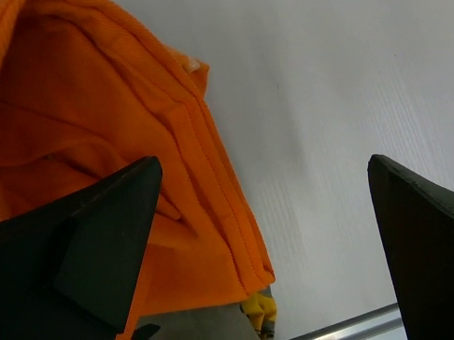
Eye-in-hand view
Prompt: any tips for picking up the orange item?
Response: pinch a fold and lift gently

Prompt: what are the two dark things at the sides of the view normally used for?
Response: they're gripper fingers, used for grasping and holding things.

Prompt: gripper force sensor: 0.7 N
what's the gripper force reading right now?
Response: 0.7 N

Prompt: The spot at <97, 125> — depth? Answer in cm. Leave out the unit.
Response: 20.8

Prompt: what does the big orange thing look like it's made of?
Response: soft fabric

